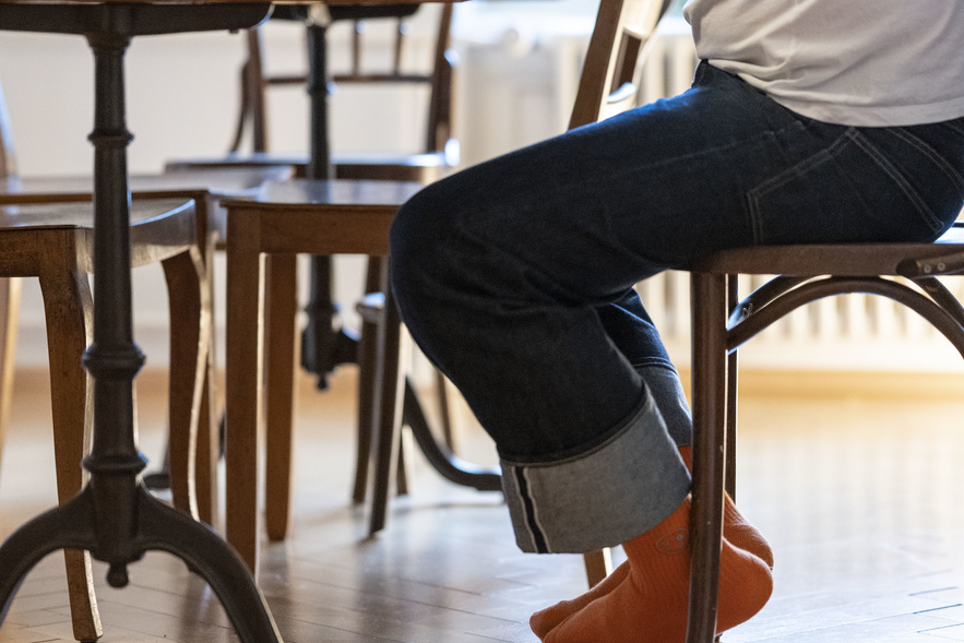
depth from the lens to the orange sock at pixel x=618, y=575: 2.40 m
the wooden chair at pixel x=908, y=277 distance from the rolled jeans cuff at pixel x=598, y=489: 0.36 m
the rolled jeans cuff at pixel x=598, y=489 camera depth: 2.23 m
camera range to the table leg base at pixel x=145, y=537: 2.24 m
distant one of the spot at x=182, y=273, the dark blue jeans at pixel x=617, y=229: the spot at x=182, y=273
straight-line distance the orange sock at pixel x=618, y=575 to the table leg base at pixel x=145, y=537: 0.49 m
